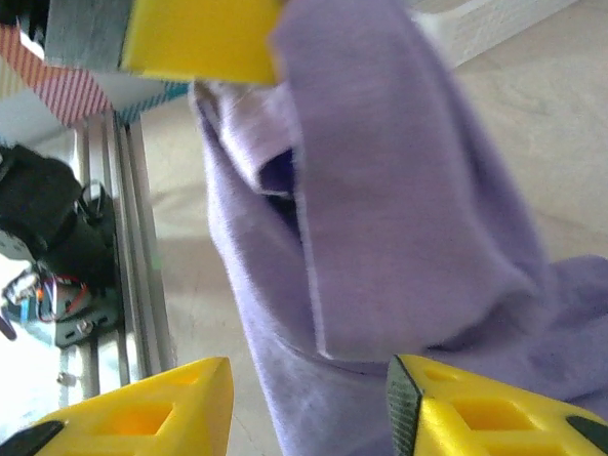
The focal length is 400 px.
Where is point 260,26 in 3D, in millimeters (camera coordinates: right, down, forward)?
(-10, -46, 91)

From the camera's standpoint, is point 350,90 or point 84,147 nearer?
point 350,90

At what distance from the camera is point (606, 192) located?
376 millimetres

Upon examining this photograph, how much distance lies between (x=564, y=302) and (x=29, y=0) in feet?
1.122

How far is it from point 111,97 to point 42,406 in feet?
1.546

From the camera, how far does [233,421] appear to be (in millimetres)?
327

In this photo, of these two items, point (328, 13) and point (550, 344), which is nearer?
point (328, 13)

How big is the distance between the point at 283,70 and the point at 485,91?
1.563 ft

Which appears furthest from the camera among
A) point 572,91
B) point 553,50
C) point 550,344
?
point 553,50

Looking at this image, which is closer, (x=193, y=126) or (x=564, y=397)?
(x=564, y=397)

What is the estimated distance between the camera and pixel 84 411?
0.068 meters

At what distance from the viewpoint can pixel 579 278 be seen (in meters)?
0.296

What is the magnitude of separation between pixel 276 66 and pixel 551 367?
26.2cm

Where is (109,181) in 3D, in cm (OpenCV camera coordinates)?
(-26.3, -6.3, 54.2)

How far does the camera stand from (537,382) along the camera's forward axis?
250mm

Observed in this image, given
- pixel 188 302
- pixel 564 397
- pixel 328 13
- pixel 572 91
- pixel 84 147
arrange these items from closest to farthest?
1. pixel 328 13
2. pixel 564 397
3. pixel 188 302
4. pixel 572 91
5. pixel 84 147

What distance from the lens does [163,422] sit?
67 millimetres

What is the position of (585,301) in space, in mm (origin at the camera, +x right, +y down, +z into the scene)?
(203, 53, 288)

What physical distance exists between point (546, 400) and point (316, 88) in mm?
77

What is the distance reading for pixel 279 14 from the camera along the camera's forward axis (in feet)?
0.298

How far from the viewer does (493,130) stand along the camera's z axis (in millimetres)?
449

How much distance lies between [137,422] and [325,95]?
7.8 centimetres

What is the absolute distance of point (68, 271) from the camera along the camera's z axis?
0.409 m
